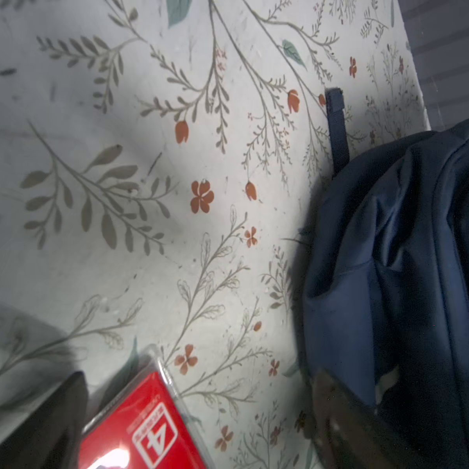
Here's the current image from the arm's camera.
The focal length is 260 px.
In the wrist-mounted camera's picture, how far above or below the tool's aim does the navy strap located at 335,101 appear, in centimeters? A rough figure will do. Answer: 8 cm up
In the image from the wrist camera, what shift lines the gripper up on the red packet located at 140,437, in centimeters? A rough figure will do. Answer: 2 cm to the left, 4 cm down
Need to know: does aligning with the navy fabric located at 419,301 require a leftward move of the jaws? Answer: nope
What is the forward (approach-axis) distance from the jaw tips to the navy fabric located at 419,301, in centimeters? A rough figure will do. Answer: ~6 cm
Based on this wrist cam shot, is the navy strap located at 335,101 left of where the TCP is now? Answer: nope
Along the gripper's forward direction, how far do the fingertips have left to the navy strap located at 335,101, in centimeters? A rough figure will do. Answer: ~17 cm
